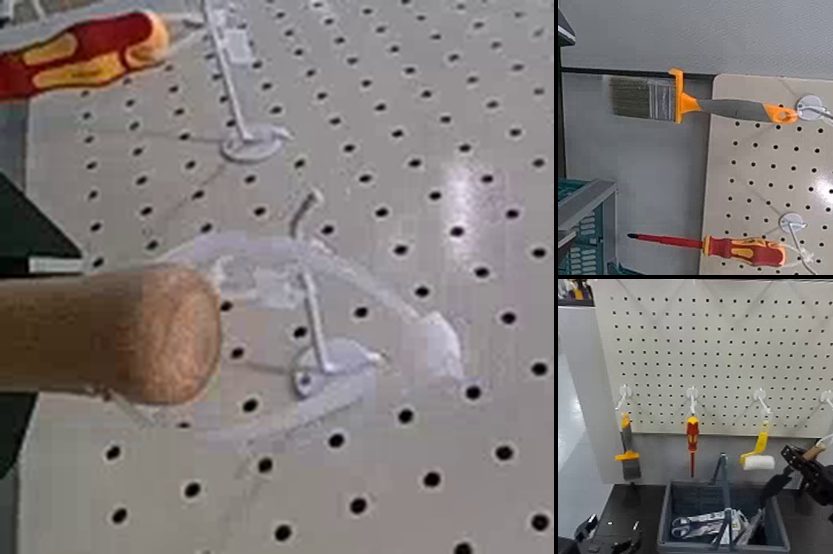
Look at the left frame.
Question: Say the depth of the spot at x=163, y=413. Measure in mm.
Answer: 300mm.

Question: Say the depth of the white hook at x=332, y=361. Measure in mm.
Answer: 293mm.

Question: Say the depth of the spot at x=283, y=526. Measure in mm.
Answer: 254mm.

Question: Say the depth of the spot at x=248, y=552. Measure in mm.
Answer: 250mm.

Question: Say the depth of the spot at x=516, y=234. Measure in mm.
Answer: 323mm.

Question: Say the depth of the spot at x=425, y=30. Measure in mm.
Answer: 462mm.

